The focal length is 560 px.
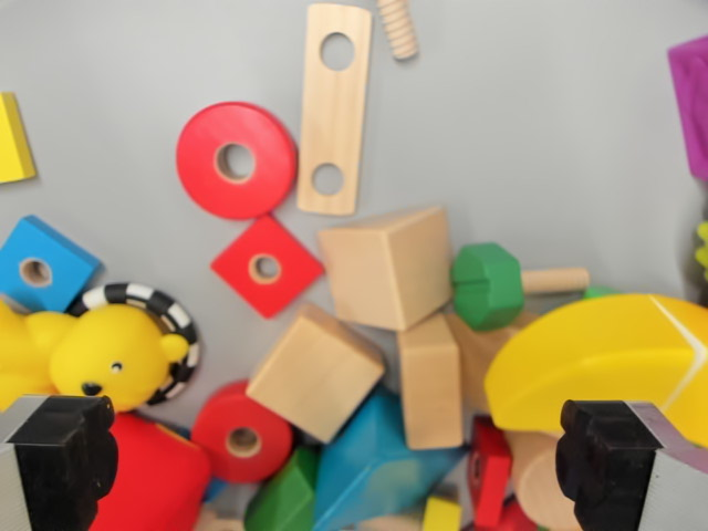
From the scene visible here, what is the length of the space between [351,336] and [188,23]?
0.146 m

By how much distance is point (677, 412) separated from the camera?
19.4cm

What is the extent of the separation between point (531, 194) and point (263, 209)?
116mm

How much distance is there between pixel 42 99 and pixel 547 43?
0.678ft

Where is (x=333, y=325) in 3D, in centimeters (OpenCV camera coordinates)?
(-1.3, 2.6, 25.2)

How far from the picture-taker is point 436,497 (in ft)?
0.897

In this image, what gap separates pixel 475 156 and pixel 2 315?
0.662 feet

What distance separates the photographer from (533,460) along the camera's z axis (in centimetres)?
23.4

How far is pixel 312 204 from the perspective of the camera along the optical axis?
24.1cm

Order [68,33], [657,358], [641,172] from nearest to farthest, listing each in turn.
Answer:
[657,358] → [68,33] → [641,172]

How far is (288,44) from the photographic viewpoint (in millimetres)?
227

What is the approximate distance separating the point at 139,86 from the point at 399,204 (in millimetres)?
118

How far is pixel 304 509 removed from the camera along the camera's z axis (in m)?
0.248

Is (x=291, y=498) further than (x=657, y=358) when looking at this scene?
Yes

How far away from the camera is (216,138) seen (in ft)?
0.727

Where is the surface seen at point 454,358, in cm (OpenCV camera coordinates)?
(3.6, 3.6, 22.1)

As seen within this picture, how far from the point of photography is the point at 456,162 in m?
0.242

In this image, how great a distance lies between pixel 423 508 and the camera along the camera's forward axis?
0.917 feet

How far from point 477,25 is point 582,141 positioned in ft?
0.216

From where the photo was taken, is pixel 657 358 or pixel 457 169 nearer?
pixel 657 358

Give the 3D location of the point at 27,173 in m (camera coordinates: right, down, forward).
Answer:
(-0.138, -0.039, 0.232)

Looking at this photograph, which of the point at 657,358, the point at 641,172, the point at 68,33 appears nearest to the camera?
the point at 657,358
